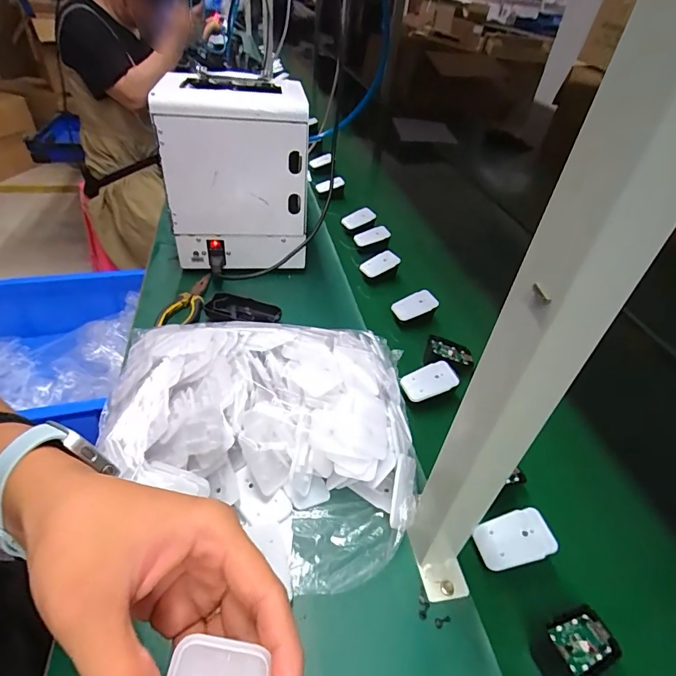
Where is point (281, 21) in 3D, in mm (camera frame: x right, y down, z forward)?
(-282, -1581, 2106)

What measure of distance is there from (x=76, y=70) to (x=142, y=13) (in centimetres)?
33.3

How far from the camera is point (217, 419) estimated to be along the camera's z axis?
41.0 cm

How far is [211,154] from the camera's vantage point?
62.1 cm

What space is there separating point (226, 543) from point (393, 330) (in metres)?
0.534

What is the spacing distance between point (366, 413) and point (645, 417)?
518 mm

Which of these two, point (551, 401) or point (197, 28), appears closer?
point (551, 401)

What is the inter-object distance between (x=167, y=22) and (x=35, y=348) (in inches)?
44.14

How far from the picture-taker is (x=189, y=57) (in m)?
1.365

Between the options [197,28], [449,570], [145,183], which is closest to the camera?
[449,570]

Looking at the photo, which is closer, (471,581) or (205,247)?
(471,581)

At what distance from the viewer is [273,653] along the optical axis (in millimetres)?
174

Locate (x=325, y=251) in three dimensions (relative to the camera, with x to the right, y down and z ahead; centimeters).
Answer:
(-2.5, -16.7, 81.5)

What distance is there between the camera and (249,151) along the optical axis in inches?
24.38

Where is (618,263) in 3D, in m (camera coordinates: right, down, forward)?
(0.127, -0.034, 0.191)

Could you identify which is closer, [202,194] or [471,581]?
[471,581]

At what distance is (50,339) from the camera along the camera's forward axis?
0.918 m

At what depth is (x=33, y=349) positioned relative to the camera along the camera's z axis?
89.8cm

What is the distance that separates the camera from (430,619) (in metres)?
0.363

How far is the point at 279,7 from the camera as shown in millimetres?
2045

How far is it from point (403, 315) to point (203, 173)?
1.249ft

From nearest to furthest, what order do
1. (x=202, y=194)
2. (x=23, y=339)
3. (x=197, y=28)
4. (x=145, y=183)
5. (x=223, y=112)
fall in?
(x=223, y=112), (x=202, y=194), (x=23, y=339), (x=197, y=28), (x=145, y=183)

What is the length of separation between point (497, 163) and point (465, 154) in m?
0.112
